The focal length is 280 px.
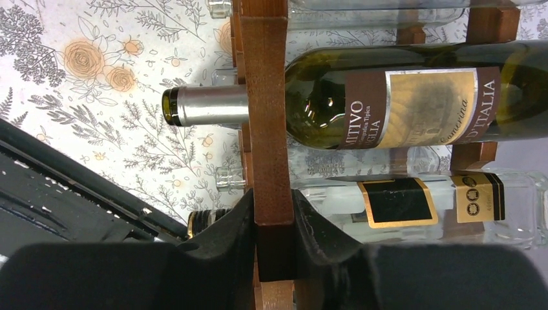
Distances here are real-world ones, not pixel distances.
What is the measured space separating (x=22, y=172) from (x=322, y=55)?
1.207 feet

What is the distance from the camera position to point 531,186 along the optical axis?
0.217m

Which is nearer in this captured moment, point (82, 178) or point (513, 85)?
point (513, 85)

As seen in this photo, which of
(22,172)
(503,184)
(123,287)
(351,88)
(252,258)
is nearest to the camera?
(123,287)

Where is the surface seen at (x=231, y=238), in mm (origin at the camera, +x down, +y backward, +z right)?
(23, -79, -13)

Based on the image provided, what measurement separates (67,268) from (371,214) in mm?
200

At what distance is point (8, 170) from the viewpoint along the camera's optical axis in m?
0.324

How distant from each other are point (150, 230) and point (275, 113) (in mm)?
338

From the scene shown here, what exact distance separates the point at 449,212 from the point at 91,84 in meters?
0.378

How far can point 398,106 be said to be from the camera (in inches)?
7.24

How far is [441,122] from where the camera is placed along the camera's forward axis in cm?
18.9

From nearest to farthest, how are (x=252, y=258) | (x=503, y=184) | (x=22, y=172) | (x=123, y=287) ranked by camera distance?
(x=123, y=287) → (x=252, y=258) → (x=503, y=184) → (x=22, y=172)

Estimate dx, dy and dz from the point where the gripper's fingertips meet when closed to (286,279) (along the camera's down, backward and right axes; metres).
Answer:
(0.031, 0.036, 0.005)

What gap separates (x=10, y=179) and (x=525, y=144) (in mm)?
696

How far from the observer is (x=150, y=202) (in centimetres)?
36.1

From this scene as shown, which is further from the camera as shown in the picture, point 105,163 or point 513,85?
point 105,163

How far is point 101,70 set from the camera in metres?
0.313

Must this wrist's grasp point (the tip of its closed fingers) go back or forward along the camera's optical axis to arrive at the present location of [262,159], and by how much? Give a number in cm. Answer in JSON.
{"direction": "back", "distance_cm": 4.0}

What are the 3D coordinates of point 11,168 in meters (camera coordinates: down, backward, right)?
(0.012, -0.324, -0.310)

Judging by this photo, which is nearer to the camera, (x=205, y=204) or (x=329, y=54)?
(x=329, y=54)

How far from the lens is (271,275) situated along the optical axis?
112 mm

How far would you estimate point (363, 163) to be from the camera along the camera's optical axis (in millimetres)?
393

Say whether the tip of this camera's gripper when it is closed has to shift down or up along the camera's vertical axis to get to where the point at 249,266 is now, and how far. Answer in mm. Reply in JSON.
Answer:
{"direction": "down", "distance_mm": 18}

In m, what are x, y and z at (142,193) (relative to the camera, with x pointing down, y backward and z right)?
(0.045, -0.356, -0.172)

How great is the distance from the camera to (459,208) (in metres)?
0.212

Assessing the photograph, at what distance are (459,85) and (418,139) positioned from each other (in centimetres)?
4.3

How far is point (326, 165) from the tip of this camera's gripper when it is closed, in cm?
24.7
